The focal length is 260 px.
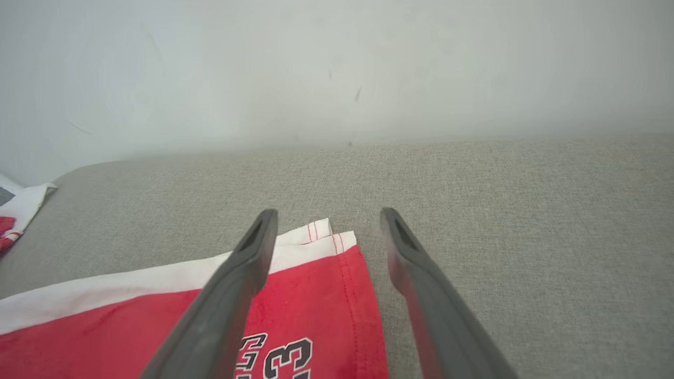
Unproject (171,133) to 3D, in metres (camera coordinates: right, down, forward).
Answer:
(-0.297, -0.100, 0.467)

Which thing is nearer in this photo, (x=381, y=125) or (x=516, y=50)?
(x=516, y=50)

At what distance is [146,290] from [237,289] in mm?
166

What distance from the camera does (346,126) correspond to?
396 mm

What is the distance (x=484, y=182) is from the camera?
21.5 cm

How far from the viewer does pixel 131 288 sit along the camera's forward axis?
18.6 cm

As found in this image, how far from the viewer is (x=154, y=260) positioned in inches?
9.06

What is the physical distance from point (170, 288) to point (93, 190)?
0.923ft

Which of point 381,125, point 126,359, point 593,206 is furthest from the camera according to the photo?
point 381,125

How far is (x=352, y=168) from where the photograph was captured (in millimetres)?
265

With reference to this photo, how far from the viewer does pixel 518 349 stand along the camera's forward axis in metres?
0.134

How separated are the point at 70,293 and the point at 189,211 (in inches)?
4.38

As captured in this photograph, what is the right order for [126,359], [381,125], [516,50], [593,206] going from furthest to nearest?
[381,125], [516,50], [593,206], [126,359]

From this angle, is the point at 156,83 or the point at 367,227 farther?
the point at 156,83

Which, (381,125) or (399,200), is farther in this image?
(381,125)

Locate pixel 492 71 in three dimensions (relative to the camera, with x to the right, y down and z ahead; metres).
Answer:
(0.186, -0.139, 0.299)

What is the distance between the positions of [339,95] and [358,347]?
0.308 meters

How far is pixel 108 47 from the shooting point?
0.354 meters

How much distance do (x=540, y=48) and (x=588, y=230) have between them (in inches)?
8.46

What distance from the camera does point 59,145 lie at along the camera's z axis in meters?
0.558

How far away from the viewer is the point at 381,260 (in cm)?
18.5

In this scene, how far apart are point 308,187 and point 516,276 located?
0.179 m

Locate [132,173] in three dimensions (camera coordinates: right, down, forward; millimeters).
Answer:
(-287, -21, 361)
